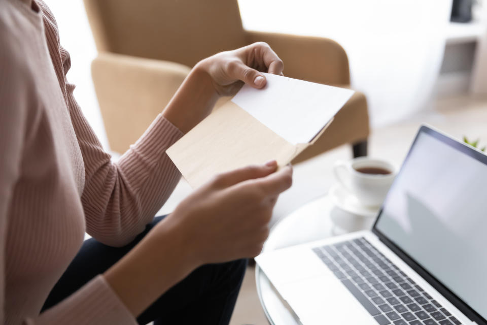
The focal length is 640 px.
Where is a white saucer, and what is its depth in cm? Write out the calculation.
Position in the image: (351, 202)
Edge pixels: (329, 190), (375, 216)
Apparent size = √((375 - 329)² + (216 - 190)²) = 53 px
Physical size ≈ 9.3 cm
Depth = focal length · physical size / apparent size = 640 · 9.3 / 53 = 112.3 cm
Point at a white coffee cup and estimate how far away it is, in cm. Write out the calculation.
Position in the image: (366, 179)
Edge pixels: (334, 167), (389, 187)
Apparent size = √((389 - 334)² + (187 - 167)²) = 59 px
Physical size ≈ 10.1 cm
Depth = focal length · physical size / apparent size = 640 · 10.1 / 59 = 109.6 cm
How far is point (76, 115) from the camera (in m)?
0.960
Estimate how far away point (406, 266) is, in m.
0.952
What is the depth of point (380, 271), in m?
0.939
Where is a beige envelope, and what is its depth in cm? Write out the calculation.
Position in the image: (230, 144)
Edge pixels: (168, 154), (331, 122)
Apparent size = √((331 - 168)² + (154 - 122)²) = 166 px
Physical size ≈ 21.3 cm
Depth = focal length · physical size / apparent size = 640 · 21.3 / 166 = 82.1 cm
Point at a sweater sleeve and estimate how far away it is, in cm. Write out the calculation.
Position in the image: (123, 179)
Edge pixels: (62, 49), (132, 238)
Apparent size = √((132 - 62)² + (238 - 49)²) = 202 px
Physical size ≈ 31.1 cm
Depth = focal length · physical size / apparent size = 640 · 31.1 / 202 = 98.5 cm
